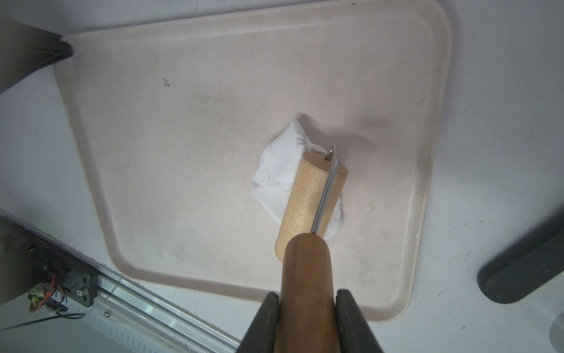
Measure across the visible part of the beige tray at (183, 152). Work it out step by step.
Actual size ≈ 38.5 cm
Opposite edges: (65, 110), (432, 165)
Apparent size = √((432 - 65)² + (165 - 110)²) = 371 px
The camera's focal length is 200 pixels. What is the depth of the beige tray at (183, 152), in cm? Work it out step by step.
Depth = focal length · actual size / apparent size = 200 · 38.5 / 371 = 20.8 cm
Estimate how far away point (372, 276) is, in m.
0.203
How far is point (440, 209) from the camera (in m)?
0.173
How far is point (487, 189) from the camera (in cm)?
16.1
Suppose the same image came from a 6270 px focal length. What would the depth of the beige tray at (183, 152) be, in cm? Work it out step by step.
Depth = focal length · actual size / apparent size = 6270 · 38.5 / 371 = 650.7 cm
